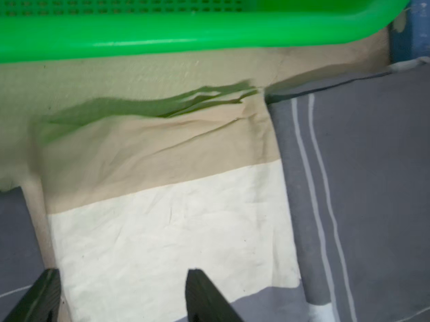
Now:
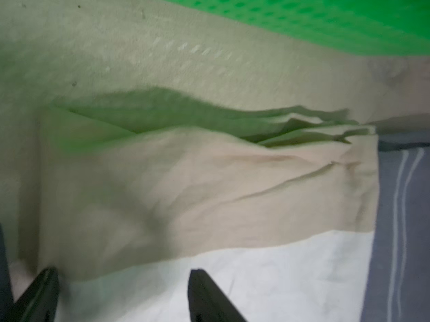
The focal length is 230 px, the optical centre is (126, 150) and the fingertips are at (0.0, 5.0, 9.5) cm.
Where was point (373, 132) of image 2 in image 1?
[261, 91]
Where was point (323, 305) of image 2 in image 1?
[255, 221]
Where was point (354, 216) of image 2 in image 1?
[261, 152]
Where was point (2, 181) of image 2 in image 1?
[20, 167]
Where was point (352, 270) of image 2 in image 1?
[270, 191]
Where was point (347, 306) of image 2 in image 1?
[275, 218]
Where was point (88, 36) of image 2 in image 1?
[53, 80]
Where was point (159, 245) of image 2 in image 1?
[110, 188]
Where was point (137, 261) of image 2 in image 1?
[99, 199]
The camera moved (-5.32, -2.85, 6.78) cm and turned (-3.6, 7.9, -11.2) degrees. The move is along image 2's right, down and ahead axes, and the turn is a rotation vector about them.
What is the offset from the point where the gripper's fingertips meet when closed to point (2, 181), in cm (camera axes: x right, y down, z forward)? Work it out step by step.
In image 1: (20, 167)
Lens distortion: small
Without the rotation = (20, 167) rotated by (3.6, -7.9, 11.2) degrees = (-21, 128)
Disparity in y = 128 − 181 = -53 px
Pixels from centre = 128 − 150 = -22 px
Depth = (focal length × move down − pixels from centre × move ahead) ÷ disparity = (230 × (-2.85) − (-22) × 6.78) ÷ (-53) = (-655.5 − (-149.16)) ÷ (-53) = -506.34 ÷ (-53) = 9.6 cm
Right of the camera = (x − centre x) × depth ÷ focal length = (2 − 126) × 9.6 ÷ 230 = -5.2 cm
Down from the camera = (y − centre y) × depth ÷ focal length = (181 − 150) × 9.6 ÷ 230 = 1.3 cm
Offset = (right, down, depth) − fingertips = (-5.2, 1.3, 9.6) − (0.0, 5.0, 9.5) = (-5.2, -3.7, 0.1) cm
Would closing now pinch that exact spot? no
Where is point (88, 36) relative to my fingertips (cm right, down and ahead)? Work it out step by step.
In image 1: (53, 80)
Lens distortion: small
Without the rotation = (53, 80) rotated by (3.6, -7.9, 11.2) degrees = (32, 43)
Disparity in x = 32 − 88 = -56 px
Pixels from centre = 32 − 126 = -94 px
Depth = (focal length × move right − pixels from centre × move ahead) ÷ disparity = (230 × (-5.32) − (-94) × 6.78) ÷ (-56) = (-1223.6 − (-637.32)) ÷ (-56) = -586.28 ÷ (-56) = 10.5 cm
Right of the camera ≈ -1.7 cm
Down from the camera ≈ -4.9 cm
Offset = (right, down, depth) − fingertips = (-1.7, -4.9, 10.5) − (0.0, 5.0, 9.5) = (-1.7, -9.9, 1.0) cm
Would closing now pinch that exact spot? no
